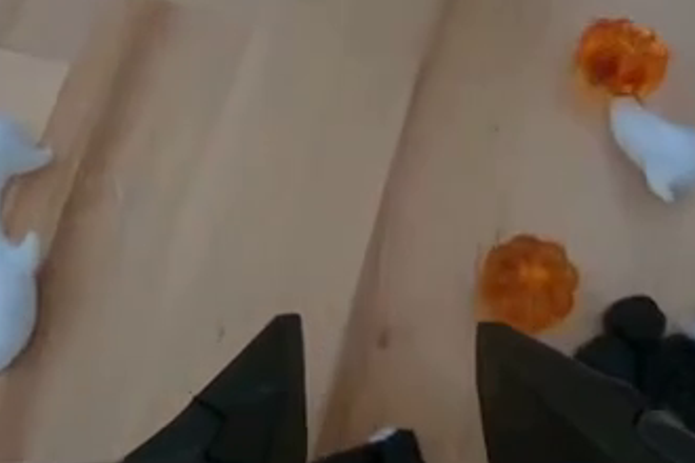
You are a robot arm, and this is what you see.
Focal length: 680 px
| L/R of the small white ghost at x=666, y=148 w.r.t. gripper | right |
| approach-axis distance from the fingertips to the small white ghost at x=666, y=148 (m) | 0.067 |
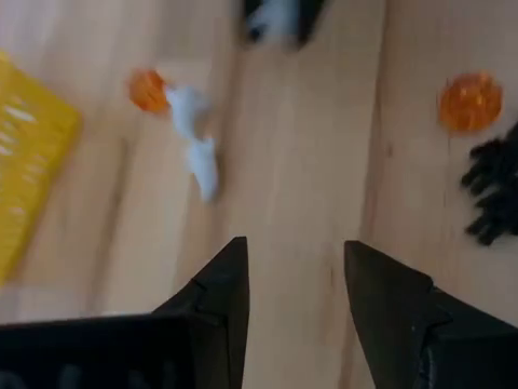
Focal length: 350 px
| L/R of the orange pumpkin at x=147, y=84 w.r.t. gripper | left |
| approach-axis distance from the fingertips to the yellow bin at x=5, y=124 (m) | 0.087 |
